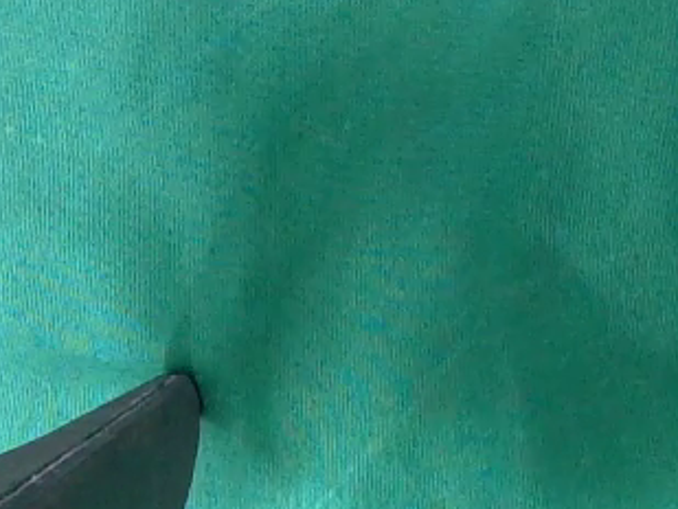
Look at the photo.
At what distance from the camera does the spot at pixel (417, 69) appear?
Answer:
13.3 cm
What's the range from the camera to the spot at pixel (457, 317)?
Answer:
14.6 cm
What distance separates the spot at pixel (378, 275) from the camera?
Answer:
14.5 cm
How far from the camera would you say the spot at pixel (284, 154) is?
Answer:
14.0 cm
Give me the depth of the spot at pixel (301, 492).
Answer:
16.0 cm
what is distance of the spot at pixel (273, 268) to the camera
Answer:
14.7 cm
